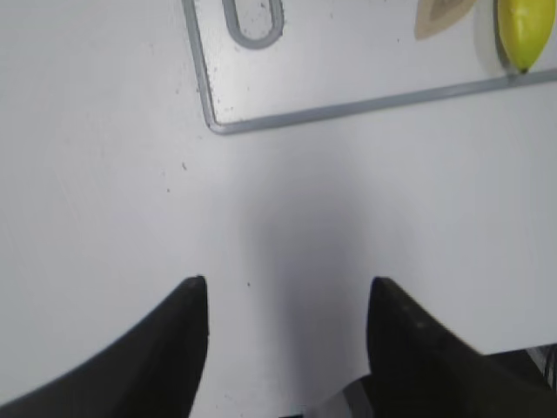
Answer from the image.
the banana offset left or right of the fingertips ... Right: 151 mm
the banana along-axis distance ahead of gripper ... 194 mm
